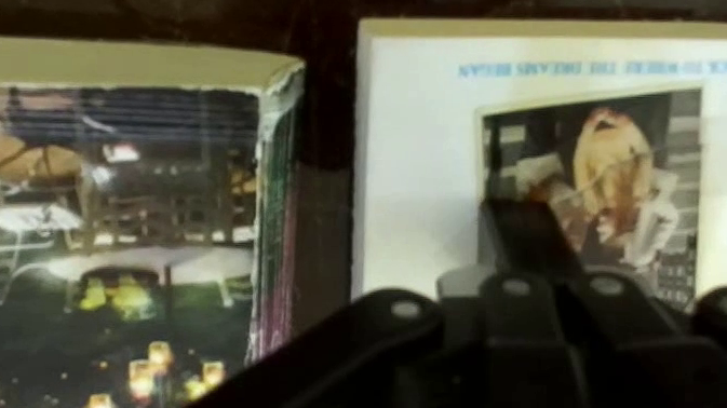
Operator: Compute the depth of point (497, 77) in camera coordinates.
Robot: 0.158 m
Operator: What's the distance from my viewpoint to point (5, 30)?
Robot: 0.159 m
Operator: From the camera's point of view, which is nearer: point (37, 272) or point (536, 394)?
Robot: point (536, 394)
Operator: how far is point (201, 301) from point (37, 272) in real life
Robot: 0.031 m
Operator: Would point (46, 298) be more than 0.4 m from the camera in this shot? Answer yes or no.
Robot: no
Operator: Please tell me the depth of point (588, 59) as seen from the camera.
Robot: 0.159 m
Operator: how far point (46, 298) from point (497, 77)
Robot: 0.097 m
